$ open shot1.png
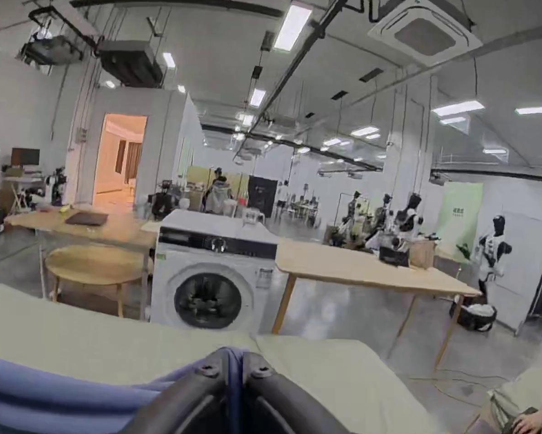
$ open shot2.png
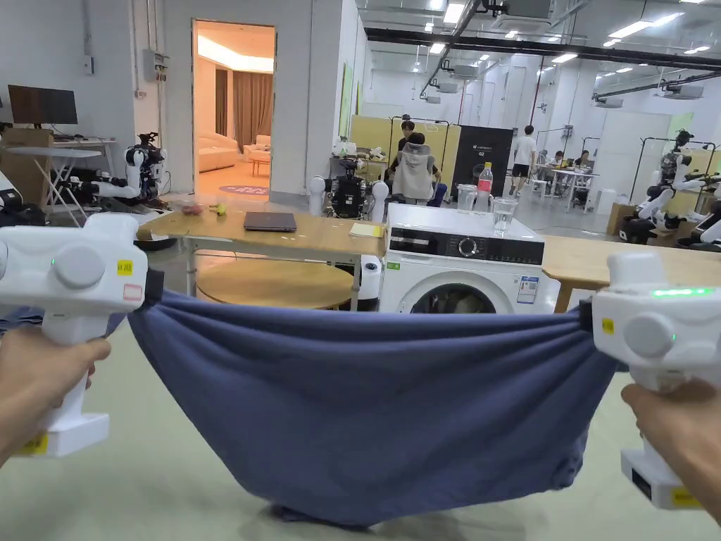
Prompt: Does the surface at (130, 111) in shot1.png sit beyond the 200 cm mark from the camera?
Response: yes

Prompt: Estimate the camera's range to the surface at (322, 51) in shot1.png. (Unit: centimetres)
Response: 613 cm

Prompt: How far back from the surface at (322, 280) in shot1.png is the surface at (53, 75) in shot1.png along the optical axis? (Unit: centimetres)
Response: 268 cm

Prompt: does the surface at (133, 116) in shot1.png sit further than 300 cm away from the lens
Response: yes

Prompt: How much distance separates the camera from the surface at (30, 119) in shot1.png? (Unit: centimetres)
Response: 351 cm

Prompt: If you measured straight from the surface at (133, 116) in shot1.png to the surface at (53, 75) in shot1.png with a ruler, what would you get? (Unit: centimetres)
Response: 235 cm

